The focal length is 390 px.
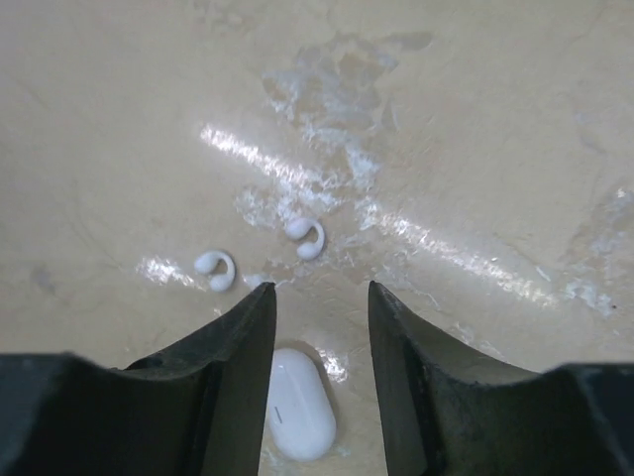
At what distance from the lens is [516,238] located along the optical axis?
0.240 meters

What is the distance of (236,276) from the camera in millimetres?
259

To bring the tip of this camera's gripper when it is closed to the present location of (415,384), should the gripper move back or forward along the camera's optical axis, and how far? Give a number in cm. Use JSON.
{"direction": "back", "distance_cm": 7.4}

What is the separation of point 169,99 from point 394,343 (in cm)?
25.1

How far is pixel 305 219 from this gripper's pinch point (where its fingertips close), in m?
0.101

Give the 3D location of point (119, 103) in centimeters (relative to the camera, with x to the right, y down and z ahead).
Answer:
(-14.8, -10.1, 27.7)

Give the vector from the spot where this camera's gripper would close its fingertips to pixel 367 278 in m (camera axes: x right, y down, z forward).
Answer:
(0.028, 0.004, 0.100)

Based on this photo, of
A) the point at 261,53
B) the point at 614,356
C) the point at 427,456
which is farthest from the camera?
the point at 261,53

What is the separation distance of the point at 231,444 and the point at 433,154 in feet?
0.709

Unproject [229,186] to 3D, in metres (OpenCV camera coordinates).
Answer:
(-0.065, -0.039, 0.264)

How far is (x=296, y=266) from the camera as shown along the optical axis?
10.03 inches

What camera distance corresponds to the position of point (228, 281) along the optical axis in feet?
0.826

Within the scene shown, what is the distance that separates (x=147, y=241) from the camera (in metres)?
0.268

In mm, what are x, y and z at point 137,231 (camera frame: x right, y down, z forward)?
(-130, -9, 269)

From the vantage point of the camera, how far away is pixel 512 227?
241 millimetres

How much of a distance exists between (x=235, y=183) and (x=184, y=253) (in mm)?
58

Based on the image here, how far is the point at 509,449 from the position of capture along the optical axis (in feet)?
0.149

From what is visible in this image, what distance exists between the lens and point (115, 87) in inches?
10.97

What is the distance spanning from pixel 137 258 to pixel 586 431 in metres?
0.280

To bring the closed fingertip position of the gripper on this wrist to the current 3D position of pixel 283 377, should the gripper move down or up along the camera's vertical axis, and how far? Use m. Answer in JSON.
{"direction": "down", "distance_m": 0.060}

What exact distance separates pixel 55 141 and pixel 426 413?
0.320 metres

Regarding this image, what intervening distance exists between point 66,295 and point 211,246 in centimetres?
11.2

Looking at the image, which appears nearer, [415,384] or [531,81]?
[415,384]

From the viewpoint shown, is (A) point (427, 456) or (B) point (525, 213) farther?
(B) point (525, 213)

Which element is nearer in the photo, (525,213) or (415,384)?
(415,384)

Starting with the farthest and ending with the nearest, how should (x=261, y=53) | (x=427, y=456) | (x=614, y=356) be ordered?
1. (x=261, y=53)
2. (x=614, y=356)
3. (x=427, y=456)

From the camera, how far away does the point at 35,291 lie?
275 millimetres
